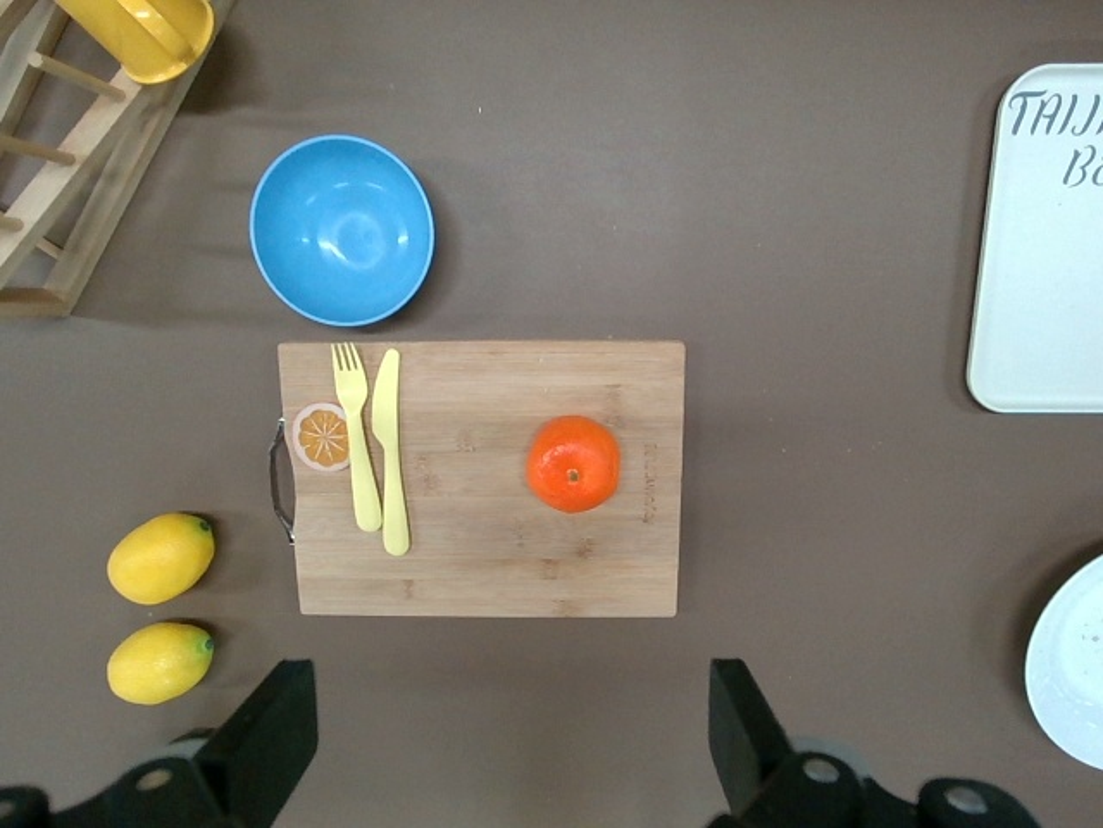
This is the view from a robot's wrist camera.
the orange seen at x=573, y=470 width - 7 centimeters
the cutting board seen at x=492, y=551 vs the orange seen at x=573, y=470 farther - The cutting board
